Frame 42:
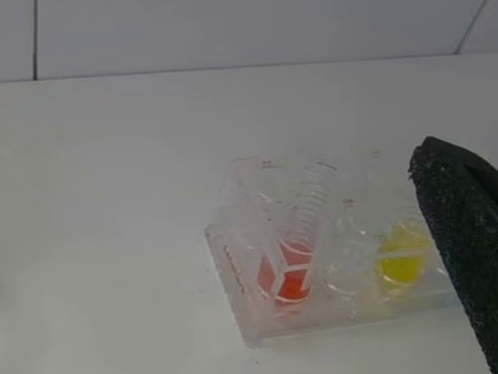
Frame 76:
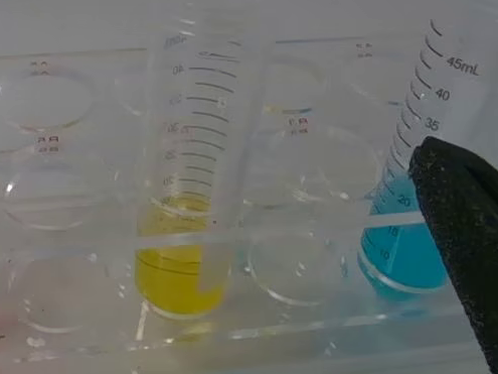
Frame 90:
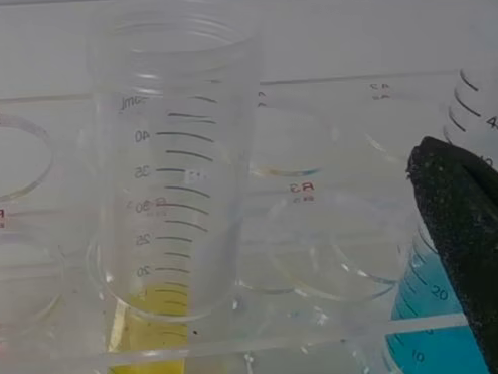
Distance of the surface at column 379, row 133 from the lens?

Around 0.293 metres

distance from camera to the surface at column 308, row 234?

Around 0.245 metres

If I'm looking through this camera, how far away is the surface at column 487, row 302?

Around 0.105 metres

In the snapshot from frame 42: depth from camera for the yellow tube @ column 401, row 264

Around 0.421 metres

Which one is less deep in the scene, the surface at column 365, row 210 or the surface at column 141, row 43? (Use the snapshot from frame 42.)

The surface at column 365, row 210

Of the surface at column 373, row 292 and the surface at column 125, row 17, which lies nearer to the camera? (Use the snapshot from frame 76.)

The surface at column 373, row 292

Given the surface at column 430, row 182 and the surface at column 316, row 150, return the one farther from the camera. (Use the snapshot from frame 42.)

The surface at column 316, row 150

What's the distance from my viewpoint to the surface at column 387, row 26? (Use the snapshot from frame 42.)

Around 0.611 metres

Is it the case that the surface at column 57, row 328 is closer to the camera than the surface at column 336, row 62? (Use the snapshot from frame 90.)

Yes

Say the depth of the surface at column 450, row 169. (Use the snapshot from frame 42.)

Around 0.116 metres

